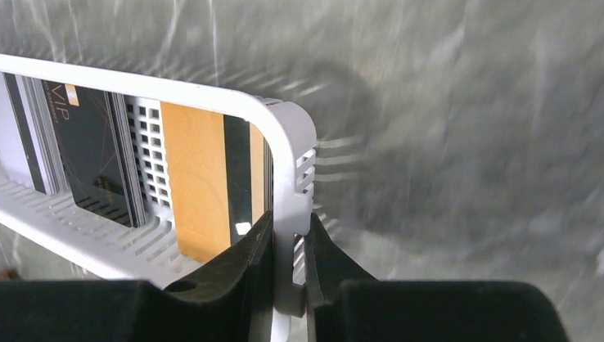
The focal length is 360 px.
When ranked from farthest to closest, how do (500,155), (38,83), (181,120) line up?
(38,83) > (181,120) > (500,155)

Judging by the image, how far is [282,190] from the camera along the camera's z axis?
0.12 m

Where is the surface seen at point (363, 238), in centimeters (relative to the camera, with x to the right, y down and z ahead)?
(2.6, 2.9, 15.1)

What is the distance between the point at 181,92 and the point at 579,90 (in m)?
0.12

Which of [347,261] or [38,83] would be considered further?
[38,83]

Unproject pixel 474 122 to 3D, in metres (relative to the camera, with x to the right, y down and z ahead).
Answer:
(0.057, -0.016, 0.116)

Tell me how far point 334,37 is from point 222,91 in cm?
4.5

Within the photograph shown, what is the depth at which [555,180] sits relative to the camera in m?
0.11

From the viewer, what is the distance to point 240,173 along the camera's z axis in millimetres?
152

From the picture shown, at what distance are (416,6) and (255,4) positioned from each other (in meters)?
0.06

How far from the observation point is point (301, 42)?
13.5 centimetres

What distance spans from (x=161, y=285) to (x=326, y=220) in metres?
0.09

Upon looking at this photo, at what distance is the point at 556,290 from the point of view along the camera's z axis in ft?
0.40

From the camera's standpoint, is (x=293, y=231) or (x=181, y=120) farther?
(x=181, y=120)

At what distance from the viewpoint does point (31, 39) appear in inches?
8.54

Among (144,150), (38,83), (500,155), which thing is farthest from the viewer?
(38,83)

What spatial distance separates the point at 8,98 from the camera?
23.1cm

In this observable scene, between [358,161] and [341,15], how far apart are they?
0.05 metres

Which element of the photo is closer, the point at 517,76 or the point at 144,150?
the point at 517,76

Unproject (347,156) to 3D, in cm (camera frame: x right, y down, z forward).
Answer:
(1.8, -0.6, 14.2)

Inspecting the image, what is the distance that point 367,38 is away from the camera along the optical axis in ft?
0.41

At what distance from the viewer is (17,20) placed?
217mm

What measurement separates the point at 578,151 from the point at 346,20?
0.09 metres
